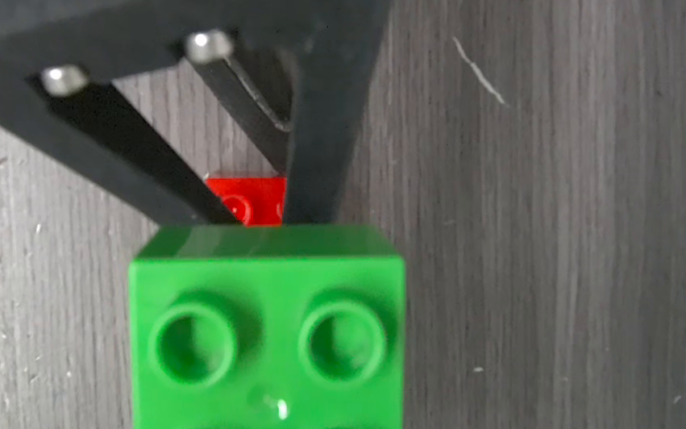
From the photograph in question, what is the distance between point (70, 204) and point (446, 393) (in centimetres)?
12.3

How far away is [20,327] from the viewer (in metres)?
0.15

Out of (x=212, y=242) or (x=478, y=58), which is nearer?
(x=212, y=242)

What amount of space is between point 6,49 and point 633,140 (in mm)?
166

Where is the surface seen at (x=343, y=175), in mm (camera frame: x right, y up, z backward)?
(0, 6, -92)

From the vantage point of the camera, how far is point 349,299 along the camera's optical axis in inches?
2.45

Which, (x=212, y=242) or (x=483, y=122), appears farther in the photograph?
(x=483, y=122)

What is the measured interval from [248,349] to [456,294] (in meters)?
0.11

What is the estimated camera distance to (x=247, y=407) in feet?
0.21

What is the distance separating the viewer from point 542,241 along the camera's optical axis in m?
0.17

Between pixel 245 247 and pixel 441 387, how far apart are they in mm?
120

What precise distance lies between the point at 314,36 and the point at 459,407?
0.439ft

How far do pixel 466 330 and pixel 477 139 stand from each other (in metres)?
0.05

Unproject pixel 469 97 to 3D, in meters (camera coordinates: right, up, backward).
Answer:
(0.036, 0.033, -0.161)

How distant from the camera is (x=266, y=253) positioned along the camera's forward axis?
0.07 meters

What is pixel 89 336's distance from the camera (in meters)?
0.16

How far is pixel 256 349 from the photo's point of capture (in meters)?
0.06

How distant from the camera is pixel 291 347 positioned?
0.07m

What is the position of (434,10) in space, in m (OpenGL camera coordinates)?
(0.026, 0.055, -0.156)

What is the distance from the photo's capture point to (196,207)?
101mm
